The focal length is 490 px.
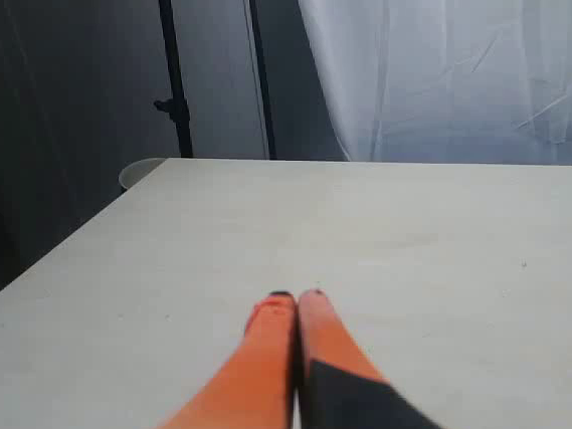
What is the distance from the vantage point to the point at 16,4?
3.276ft

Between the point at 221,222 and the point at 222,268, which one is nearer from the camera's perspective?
the point at 222,268

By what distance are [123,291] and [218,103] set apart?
668 millimetres

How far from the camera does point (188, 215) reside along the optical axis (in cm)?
57.2

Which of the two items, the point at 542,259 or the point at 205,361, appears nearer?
the point at 205,361

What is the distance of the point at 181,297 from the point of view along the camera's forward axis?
1.433ft

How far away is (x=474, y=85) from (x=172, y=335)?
20.12 inches

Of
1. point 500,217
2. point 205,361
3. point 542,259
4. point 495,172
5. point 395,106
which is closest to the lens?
point 205,361

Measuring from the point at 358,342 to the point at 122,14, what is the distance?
84.1 centimetres

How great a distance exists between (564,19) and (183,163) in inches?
20.79

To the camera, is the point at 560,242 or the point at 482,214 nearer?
the point at 560,242

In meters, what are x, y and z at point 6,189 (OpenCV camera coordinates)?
(-0.689, -0.063, 1.239)

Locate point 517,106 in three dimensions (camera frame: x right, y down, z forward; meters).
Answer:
(0.310, -0.145, 0.661)

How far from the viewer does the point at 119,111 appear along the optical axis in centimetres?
105.7

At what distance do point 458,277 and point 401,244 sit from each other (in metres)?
0.069

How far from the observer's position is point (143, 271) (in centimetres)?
47.8

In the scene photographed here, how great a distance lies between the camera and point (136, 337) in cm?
39.9

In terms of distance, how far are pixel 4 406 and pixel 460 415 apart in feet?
0.989

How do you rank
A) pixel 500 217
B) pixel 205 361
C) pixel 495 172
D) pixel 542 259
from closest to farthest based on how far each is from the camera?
1. pixel 205 361
2. pixel 542 259
3. pixel 500 217
4. pixel 495 172

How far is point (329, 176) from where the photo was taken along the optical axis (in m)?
0.637

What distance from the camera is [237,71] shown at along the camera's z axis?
100.3cm

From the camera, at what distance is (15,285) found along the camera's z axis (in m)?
0.478

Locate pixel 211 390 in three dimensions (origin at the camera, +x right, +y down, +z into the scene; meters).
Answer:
(-0.011, 0.027, 0.077)
